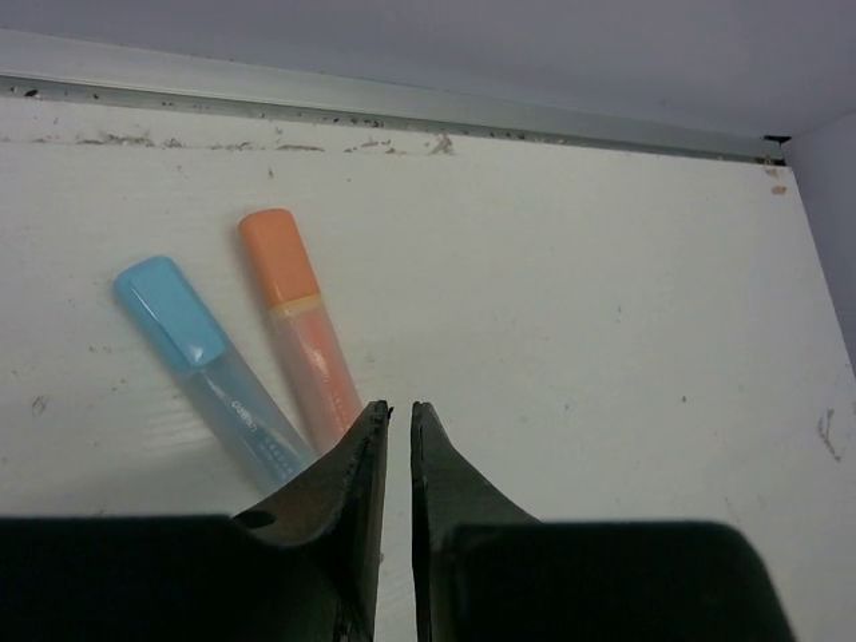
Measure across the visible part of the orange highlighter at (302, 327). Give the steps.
Actual span ≈ 2.3 cm
Edge pixels: (276, 337), (329, 319)
Span in pixels = √((329 - 276)² + (337 - 319)²) = 56 px
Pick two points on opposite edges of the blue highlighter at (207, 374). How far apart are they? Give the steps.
Actual span ≈ 2.4 cm
Edge pixels: (185, 391), (238, 353)
Span in pixels = √((238 - 185)² + (391 - 353)²) = 65 px
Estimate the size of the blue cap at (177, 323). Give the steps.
Actual span ≈ 4.5 cm
Edge pixels: (135, 265), (206, 364)
Span in pixels = √((206 - 135)² + (364 - 265)²) = 122 px
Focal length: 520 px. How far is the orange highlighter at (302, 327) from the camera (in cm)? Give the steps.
Distance = focal length × actual span / span in pixels = 520 × 2.3 / 56 = 21.4 cm
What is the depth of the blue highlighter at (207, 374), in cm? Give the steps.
Distance = focal length × actual span / span in pixels = 520 × 2.4 / 65 = 19.2 cm
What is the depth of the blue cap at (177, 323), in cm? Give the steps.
Distance = focal length × actual span / span in pixels = 520 × 4.5 / 122 = 19.2 cm
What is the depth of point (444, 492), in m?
0.081
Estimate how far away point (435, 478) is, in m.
0.087
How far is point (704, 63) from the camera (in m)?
0.358
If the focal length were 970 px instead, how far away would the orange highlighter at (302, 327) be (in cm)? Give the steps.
Distance = focal length × actual span / span in pixels = 970 × 2.3 / 56 = 39.8 cm
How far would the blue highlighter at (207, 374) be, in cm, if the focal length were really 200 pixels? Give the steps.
Distance = focal length × actual span / span in pixels = 200 × 2.4 / 65 = 7.4 cm
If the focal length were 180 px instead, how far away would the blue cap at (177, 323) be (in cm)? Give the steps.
Distance = focal length × actual span / span in pixels = 180 × 4.5 / 122 = 6.6 cm
